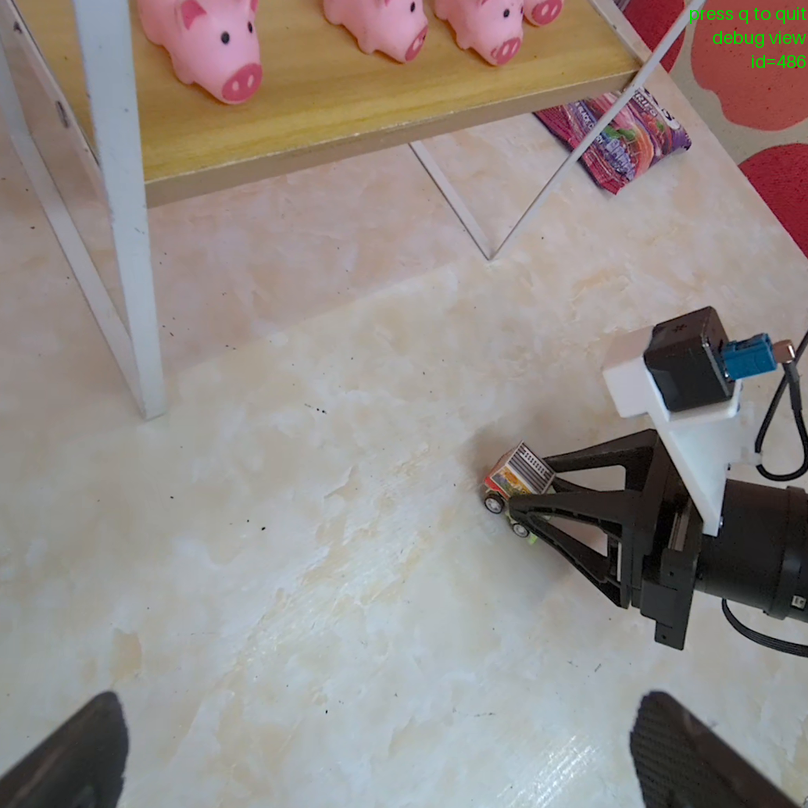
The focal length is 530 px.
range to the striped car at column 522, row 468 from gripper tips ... 24.8 cm.
